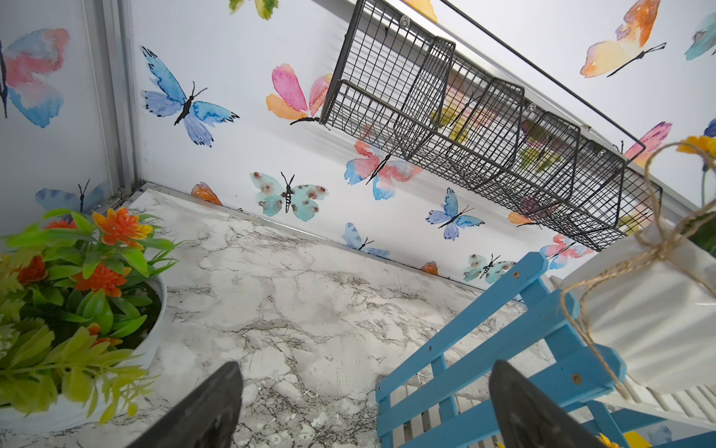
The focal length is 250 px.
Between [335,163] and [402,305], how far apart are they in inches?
11.88

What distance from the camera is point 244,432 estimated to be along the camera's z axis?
0.28 metres

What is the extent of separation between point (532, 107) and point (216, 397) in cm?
51.9

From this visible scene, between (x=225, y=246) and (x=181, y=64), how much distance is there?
267 millimetres

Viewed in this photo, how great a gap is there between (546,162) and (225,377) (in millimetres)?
592

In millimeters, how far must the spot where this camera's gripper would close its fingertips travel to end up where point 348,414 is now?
303

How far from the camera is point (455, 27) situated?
0.36 meters

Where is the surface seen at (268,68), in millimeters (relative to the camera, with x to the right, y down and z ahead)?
(-143, -228, 386)

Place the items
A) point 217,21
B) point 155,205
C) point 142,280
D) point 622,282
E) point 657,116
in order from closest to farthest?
1. point 622,282
2. point 142,280
3. point 217,21
4. point 155,205
5. point 657,116

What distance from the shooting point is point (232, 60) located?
0.38 metres

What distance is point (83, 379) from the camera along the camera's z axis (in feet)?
0.52

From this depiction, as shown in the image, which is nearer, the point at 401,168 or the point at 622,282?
the point at 622,282

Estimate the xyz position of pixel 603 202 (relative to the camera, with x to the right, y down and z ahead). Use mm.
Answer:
(525, -52, 543)

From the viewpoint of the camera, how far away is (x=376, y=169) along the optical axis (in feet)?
1.61

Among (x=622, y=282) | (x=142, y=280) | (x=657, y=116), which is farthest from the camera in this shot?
(x=657, y=116)

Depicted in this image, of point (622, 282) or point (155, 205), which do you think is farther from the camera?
point (155, 205)

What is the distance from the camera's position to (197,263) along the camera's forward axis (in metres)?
0.38

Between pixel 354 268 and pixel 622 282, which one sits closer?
pixel 622 282

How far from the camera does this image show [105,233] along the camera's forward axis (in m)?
0.17

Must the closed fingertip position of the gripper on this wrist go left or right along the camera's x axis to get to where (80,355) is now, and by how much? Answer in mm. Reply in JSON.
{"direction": "left", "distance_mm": 178}

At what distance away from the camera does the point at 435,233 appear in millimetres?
594

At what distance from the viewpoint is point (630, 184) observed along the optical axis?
511 millimetres

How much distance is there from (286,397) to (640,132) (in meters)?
0.74

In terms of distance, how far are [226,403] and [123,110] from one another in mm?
501

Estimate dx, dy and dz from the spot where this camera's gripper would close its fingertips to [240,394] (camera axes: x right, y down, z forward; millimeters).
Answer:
(-45, 7, -2)

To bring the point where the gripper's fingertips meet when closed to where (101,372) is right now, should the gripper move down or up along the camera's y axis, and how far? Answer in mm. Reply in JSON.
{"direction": "down", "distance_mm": 37}

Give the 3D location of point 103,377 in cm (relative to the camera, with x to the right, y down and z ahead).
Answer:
(-16.8, 9.0, 16.3)
